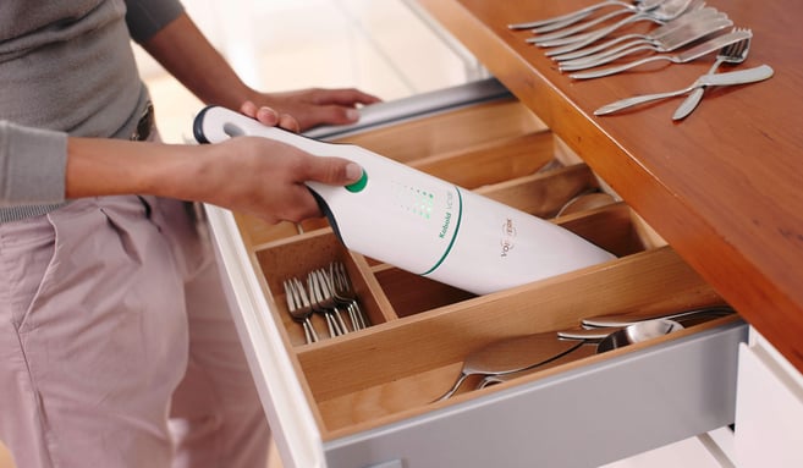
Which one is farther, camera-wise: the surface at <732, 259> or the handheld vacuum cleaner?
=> handheld vacuum cleaner
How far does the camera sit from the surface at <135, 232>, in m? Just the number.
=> 1.47
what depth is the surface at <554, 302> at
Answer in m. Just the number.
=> 1.30
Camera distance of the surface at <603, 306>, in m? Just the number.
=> 1.32
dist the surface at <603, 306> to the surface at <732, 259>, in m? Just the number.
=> 0.24
